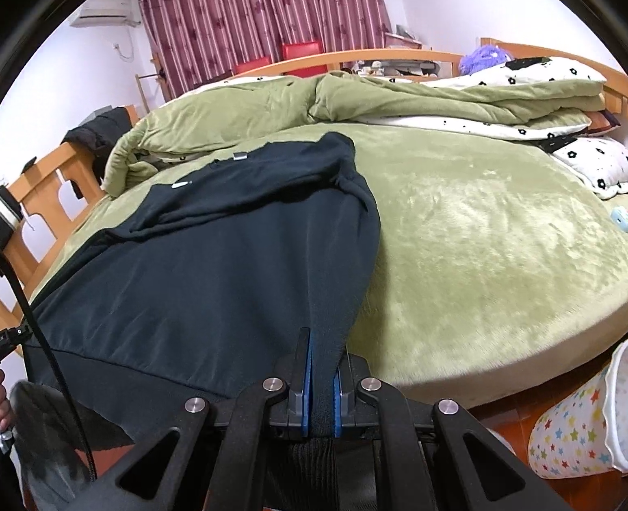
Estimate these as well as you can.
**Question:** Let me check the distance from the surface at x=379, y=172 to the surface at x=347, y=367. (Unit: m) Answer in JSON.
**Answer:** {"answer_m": 0.362}

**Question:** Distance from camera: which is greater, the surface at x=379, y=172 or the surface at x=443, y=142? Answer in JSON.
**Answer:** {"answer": "surface at x=443, y=142"}

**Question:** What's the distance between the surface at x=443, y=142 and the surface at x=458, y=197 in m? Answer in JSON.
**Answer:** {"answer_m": 0.259}

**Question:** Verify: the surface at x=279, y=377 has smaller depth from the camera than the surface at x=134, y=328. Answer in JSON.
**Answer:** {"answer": true}

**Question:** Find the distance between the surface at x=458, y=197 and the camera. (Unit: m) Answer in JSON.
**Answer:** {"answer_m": 0.301}

